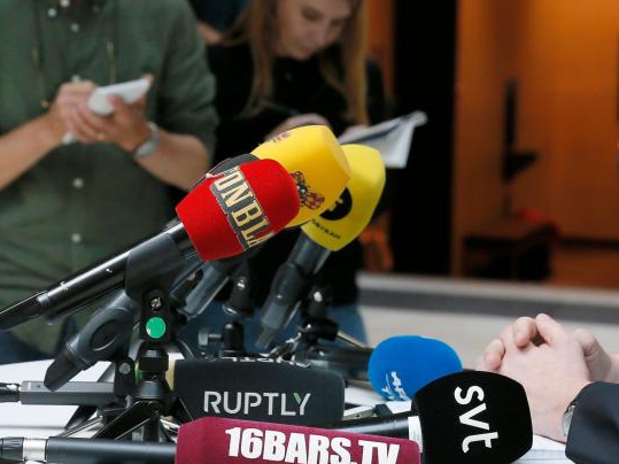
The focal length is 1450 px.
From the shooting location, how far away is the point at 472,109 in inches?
481

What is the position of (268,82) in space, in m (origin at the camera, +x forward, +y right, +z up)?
(3.26, -0.09, 0.34)

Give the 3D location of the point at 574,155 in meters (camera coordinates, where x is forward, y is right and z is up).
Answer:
(13.05, 2.41, 0.69)

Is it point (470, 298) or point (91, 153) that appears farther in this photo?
point (470, 298)

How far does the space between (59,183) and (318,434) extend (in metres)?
1.53

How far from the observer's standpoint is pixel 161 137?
2.86 m

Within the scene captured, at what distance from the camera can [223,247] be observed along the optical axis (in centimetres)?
160

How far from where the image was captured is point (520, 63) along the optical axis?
43.6 ft

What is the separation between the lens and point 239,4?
6.63 meters

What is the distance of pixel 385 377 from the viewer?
197 centimetres

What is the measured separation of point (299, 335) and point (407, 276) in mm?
6584

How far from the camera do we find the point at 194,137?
9.88ft

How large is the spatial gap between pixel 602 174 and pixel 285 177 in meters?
11.6

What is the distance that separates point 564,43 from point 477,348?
7.31 meters

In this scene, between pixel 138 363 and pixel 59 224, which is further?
pixel 59 224

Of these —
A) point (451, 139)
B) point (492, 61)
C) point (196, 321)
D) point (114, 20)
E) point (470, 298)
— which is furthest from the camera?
point (492, 61)

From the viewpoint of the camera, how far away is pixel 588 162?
1295 centimetres

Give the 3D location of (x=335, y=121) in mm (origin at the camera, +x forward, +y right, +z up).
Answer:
(3255, 59, 249)

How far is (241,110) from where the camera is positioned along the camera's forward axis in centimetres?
329

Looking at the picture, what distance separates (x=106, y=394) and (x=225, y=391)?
191 mm

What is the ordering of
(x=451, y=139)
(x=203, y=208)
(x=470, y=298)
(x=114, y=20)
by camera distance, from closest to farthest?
(x=203, y=208), (x=114, y=20), (x=470, y=298), (x=451, y=139)

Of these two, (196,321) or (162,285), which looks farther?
(196,321)

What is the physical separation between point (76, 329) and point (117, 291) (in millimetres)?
544
